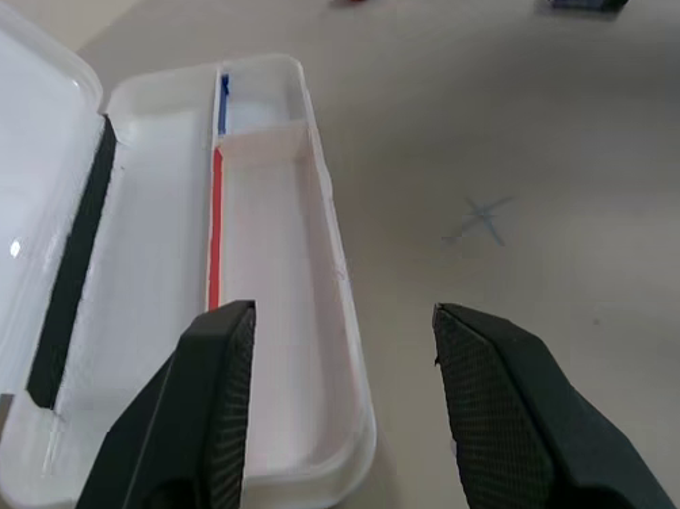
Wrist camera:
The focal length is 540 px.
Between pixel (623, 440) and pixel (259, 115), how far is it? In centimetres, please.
21.6 cm.
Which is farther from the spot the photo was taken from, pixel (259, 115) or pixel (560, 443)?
Pixel (259, 115).
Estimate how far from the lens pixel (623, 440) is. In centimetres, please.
6.4 cm.
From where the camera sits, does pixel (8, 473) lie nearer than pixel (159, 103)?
Yes.
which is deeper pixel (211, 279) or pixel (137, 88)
Pixel (137, 88).
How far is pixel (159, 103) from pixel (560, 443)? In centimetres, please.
25.1 cm.
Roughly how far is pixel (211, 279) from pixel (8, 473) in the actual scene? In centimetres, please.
7.9 cm.
